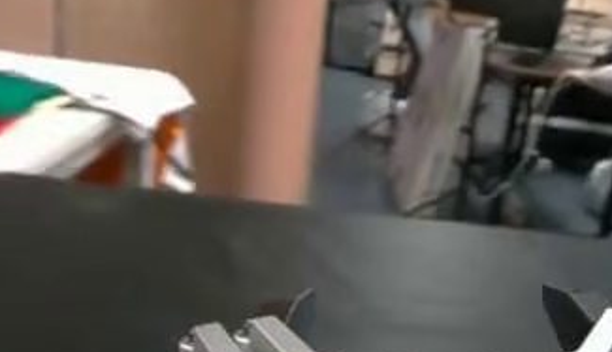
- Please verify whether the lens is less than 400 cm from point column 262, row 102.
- Yep.
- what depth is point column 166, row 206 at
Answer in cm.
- 56.0 cm.
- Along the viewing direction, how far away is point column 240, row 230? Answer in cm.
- 53.6 cm.
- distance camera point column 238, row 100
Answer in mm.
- 1749 mm.
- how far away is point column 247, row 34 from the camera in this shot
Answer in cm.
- 167.1 cm.
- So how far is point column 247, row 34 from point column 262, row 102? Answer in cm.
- 19.6 cm.
